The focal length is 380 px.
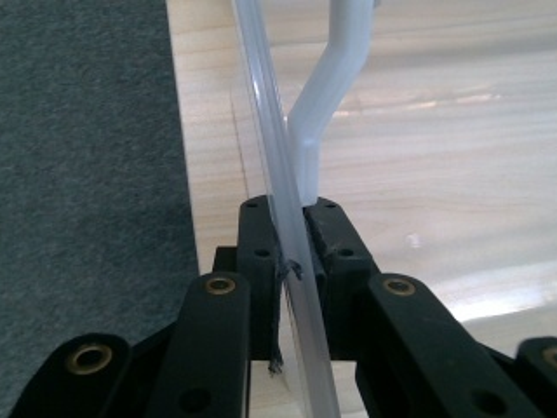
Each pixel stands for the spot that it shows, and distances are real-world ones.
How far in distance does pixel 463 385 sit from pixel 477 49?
205 millimetres

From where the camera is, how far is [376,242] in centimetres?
18.1

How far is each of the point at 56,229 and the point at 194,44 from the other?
2.259 ft

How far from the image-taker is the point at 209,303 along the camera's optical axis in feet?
0.225

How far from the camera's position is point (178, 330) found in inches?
2.43

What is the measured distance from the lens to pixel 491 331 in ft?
0.600

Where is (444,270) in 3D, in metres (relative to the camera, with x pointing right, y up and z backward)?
(0.079, -0.029, -0.184)

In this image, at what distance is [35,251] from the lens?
0.716 metres

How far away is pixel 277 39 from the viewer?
0.602 ft

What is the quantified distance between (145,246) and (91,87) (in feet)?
1.186

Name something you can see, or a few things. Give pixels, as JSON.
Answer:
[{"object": "white post", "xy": [322, 103]}]

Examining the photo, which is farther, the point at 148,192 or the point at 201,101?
the point at 148,192

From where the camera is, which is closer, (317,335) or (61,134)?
(317,335)

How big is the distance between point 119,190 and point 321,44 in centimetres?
67.3

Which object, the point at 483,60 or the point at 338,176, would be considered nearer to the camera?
the point at 338,176

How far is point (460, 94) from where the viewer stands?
201 millimetres

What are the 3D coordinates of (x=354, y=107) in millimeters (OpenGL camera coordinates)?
(37, 51, -191)

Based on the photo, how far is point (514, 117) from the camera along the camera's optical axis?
0.667 ft
